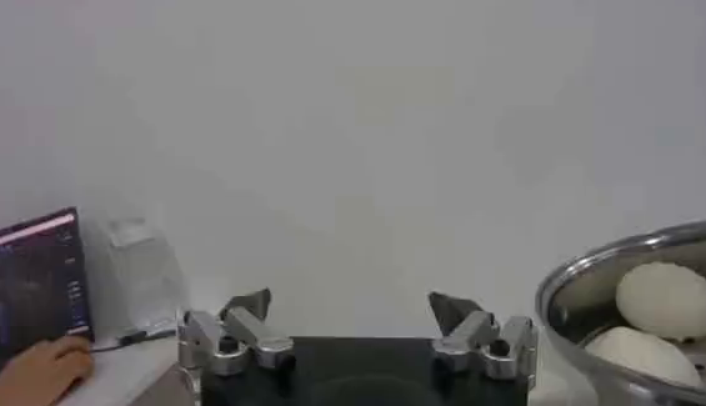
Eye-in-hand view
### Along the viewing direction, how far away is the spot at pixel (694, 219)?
roughly 59.7 centimetres

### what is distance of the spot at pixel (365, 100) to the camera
roughly 65.2 centimetres

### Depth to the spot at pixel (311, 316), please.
roughly 73.7 centimetres

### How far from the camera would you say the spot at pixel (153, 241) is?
roughly 74.3 centimetres

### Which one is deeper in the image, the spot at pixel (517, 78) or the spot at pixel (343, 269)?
the spot at pixel (343, 269)

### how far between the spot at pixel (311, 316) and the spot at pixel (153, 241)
roughly 32.3 centimetres

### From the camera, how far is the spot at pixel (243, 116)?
roughly 69.1 centimetres

